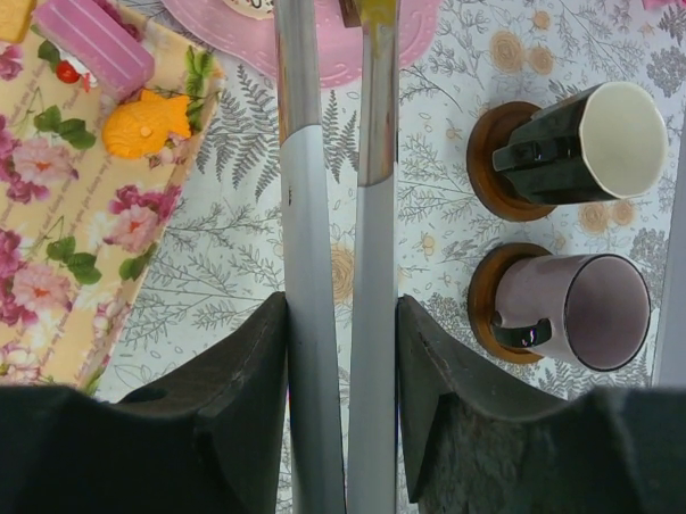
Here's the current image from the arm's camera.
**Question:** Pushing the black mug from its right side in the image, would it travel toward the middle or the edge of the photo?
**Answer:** the middle

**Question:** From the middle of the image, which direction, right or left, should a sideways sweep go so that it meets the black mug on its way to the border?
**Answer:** right

